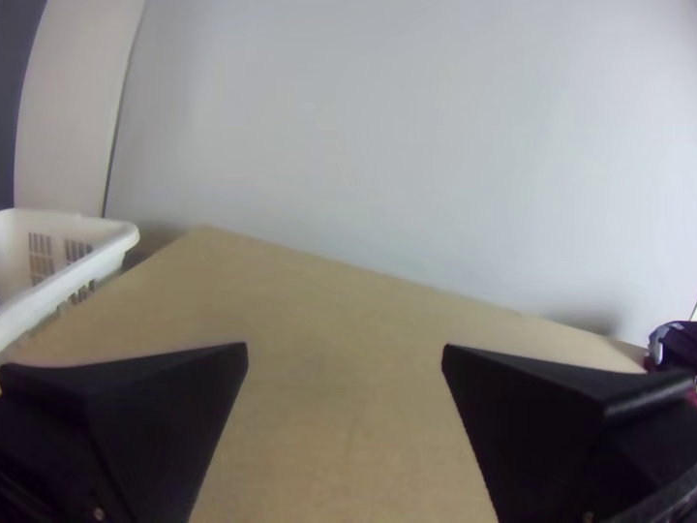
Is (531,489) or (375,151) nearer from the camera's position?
(531,489)

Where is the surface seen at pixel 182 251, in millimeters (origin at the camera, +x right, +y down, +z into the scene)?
(-229, -15, 423)

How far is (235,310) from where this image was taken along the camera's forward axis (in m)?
0.340

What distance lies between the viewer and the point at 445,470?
0.214 meters

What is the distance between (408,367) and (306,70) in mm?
536

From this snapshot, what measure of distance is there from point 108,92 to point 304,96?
1.654ft

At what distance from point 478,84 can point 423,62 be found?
0.114 m

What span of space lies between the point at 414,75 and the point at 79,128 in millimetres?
823

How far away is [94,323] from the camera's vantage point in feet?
0.788

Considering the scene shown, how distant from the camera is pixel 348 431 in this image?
0.232m

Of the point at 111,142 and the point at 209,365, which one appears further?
the point at 111,142

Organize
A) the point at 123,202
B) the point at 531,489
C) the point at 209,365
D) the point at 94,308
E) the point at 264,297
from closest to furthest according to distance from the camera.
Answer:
the point at 531,489
the point at 209,365
the point at 94,308
the point at 264,297
the point at 123,202

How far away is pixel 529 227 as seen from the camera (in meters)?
0.640

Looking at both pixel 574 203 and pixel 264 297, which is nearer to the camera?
pixel 264 297

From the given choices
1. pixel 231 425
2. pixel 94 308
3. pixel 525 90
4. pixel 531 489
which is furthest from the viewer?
pixel 525 90

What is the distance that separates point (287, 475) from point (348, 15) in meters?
0.685

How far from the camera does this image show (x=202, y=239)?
48.0 centimetres

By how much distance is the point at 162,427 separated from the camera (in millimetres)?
56

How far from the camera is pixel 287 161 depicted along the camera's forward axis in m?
0.617

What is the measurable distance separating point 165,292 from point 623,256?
38.18 inches

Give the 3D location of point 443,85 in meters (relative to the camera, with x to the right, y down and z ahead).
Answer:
(0.180, -0.331, 0.550)

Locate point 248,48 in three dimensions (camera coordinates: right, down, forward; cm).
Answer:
(-19.3, -41.6, 53.6)

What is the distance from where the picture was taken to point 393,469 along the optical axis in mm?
207
